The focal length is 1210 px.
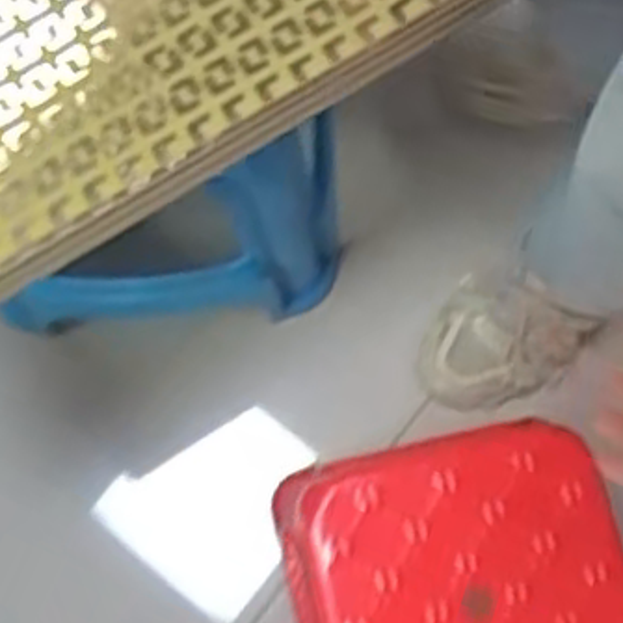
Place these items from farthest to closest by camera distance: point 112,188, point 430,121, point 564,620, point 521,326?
point 430,121
point 521,326
point 564,620
point 112,188

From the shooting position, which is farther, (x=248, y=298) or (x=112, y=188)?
(x=248, y=298)

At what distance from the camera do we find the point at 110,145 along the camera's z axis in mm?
762

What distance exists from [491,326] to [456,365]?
0.05 meters

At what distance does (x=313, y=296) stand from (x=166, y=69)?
1.495 ft

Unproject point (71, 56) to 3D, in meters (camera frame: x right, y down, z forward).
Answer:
(-0.157, -0.166, 0.776)

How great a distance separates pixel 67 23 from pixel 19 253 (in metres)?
0.16

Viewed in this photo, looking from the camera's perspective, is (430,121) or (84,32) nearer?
(84,32)

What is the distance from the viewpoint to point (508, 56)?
1180 millimetres

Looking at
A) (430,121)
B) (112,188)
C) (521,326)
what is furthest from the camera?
(430,121)

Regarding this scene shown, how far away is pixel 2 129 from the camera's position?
29.99 inches

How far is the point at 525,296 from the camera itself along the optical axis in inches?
43.72

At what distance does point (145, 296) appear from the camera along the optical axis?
1.12 metres

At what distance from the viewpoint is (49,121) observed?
0.77m

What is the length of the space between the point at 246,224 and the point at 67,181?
29.4 cm

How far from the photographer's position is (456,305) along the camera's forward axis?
3.780ft

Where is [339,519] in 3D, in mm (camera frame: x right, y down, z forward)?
(21, 160, 949)

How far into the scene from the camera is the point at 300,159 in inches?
41.46

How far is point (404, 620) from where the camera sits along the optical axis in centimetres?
92.5

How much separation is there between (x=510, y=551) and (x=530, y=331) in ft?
0.83

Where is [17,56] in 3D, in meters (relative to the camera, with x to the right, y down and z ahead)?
(-0.192, -0.166, 0.775)

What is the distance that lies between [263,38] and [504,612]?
1.522 ft
